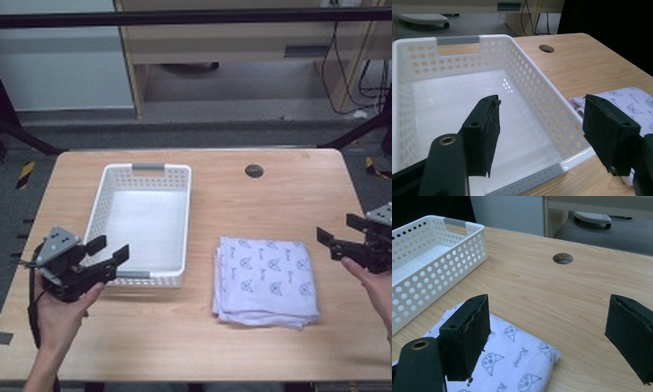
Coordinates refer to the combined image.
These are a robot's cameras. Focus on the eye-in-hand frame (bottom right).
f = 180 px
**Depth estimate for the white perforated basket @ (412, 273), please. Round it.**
30cm

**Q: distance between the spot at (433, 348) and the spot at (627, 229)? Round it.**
205cm

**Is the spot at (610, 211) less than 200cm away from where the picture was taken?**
yes

